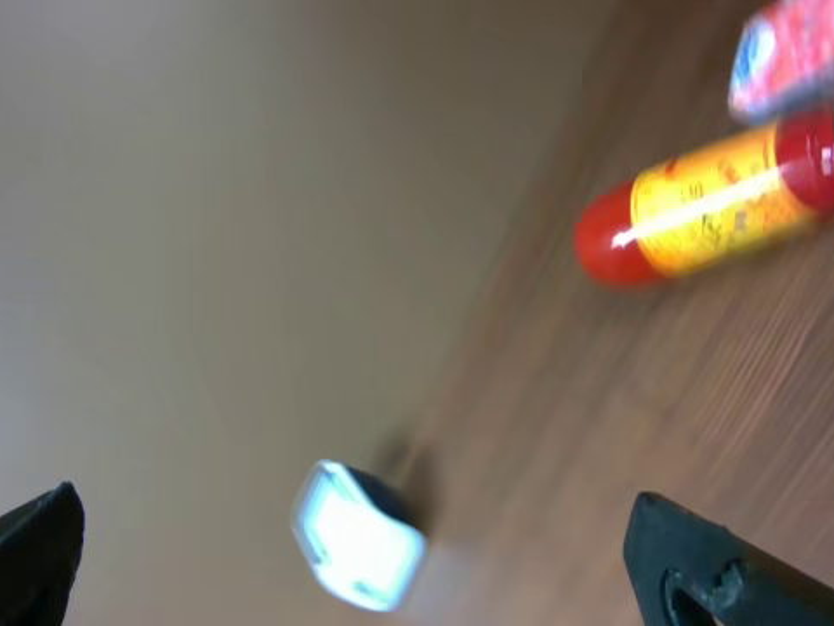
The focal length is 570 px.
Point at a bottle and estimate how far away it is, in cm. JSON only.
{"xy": [794, 174], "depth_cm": 23.7}
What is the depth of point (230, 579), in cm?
66.5
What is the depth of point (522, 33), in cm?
57.9
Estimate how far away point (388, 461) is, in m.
0.655
